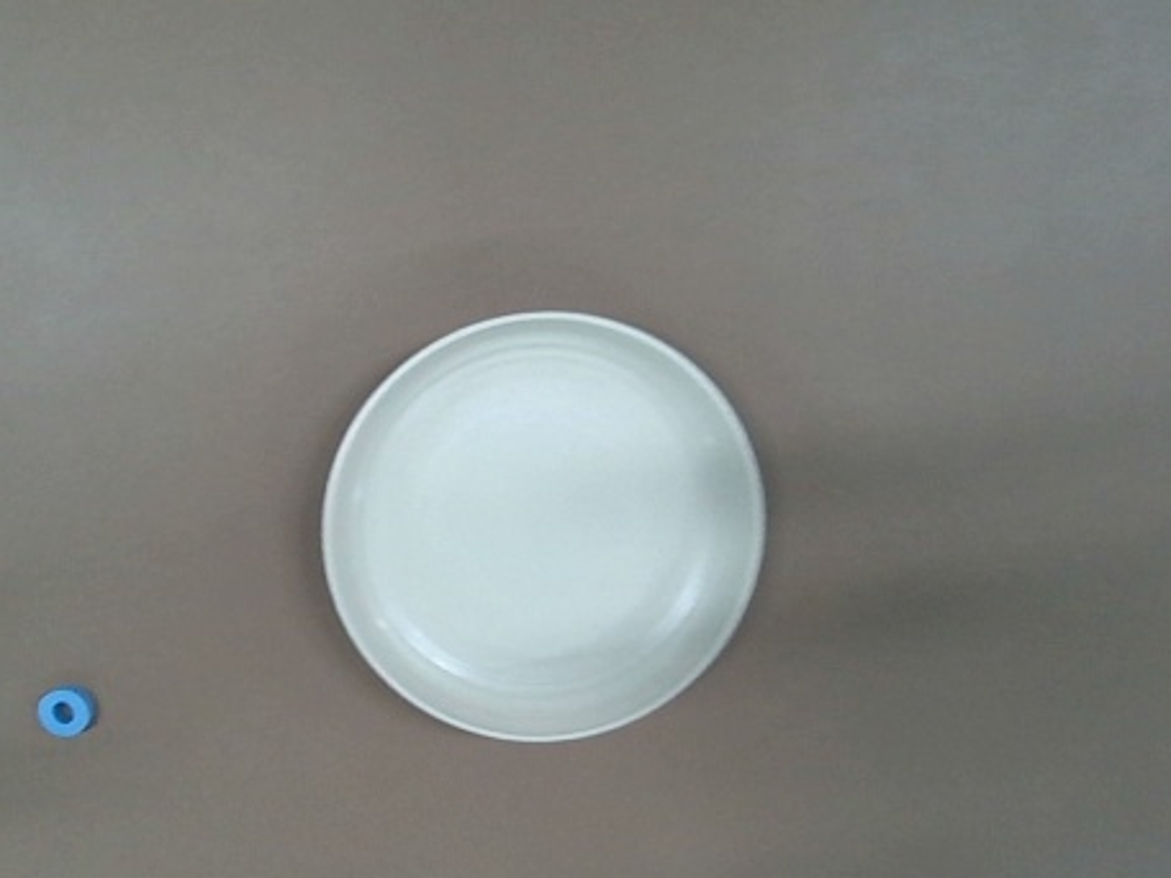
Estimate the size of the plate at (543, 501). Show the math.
Real span ~ 19.8 cm
Opposite edges: (324, 527), (763, 527)
Span in pixels = 763 - 324 = 439 px
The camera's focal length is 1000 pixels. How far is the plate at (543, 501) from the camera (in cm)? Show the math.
Depth = focal length * real span / span in pixels = 1000 * 19.8 / 439 = 45.1 cm
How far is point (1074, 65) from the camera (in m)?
0.424
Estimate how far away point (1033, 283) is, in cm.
44.6
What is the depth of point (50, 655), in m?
0.487
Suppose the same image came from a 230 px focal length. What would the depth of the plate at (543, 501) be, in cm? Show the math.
Depth = focal length * real span / span in pixels = 230 * 19.8 / 439 = 10.4 cm
